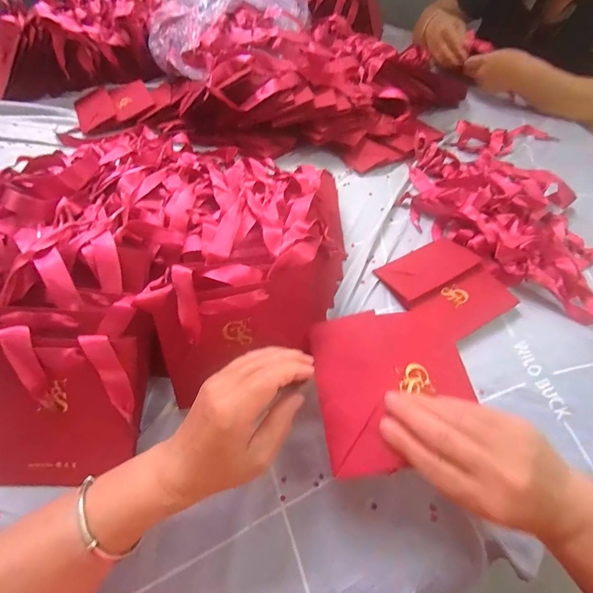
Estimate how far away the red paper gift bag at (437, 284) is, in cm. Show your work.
Endpoints: (410, 252), (478, 328)
Real size ~ 14.0 cm
Size in the image = sqrt((478 - 410)**2 + (328 - 252)**2) = 102 px
Focal length ~ 340 px
Distance from the camera = focal length * real size / size in the image = 340 * 14.0 / 102 = 46.7 cm
